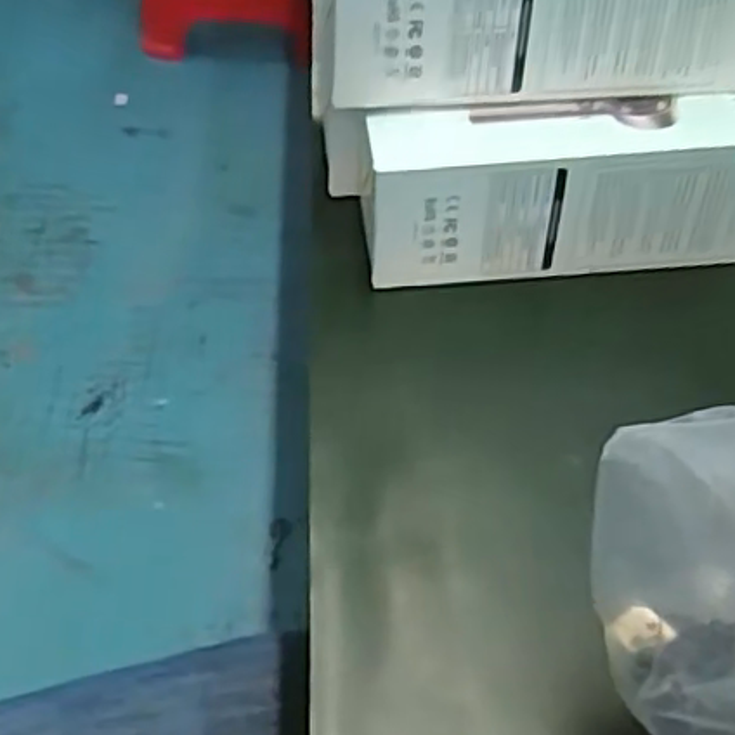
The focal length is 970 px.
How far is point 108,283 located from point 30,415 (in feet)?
0.93

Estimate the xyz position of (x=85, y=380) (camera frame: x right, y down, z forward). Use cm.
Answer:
(-38.4, 1.7, 131.1)

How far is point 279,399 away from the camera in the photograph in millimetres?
1318

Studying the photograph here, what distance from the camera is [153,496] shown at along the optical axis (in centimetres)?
121.0

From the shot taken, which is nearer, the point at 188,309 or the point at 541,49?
the point at 541,49

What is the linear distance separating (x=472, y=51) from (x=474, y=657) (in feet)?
0.69

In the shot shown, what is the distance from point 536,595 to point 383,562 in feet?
0.16

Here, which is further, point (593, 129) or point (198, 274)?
point (198, 274)

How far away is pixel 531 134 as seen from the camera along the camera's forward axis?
37.5 centimetres

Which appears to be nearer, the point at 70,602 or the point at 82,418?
the point at 70,602

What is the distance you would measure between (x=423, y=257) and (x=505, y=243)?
3.2 cm

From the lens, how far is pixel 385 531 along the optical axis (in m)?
0.32

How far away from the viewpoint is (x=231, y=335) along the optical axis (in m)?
1.42

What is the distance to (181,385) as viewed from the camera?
1345 mm

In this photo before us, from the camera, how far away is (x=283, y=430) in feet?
4.17

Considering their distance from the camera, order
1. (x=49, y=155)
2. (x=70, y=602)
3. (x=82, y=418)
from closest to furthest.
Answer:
1. (x=70, y=602)
2. (x=82, y=418)
3. (x=49, y=155)

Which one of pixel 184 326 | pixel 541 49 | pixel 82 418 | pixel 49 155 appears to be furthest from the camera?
pixel 49 155

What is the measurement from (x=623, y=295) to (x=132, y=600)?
0.90 meters

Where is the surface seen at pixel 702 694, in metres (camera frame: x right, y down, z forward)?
(0.078, 0.076, 0.233)

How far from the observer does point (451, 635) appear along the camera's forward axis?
29.8 cm

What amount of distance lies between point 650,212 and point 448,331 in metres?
0.09

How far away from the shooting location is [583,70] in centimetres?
36.2

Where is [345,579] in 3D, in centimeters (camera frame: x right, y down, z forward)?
(-0.7, 6.7, 31.0)
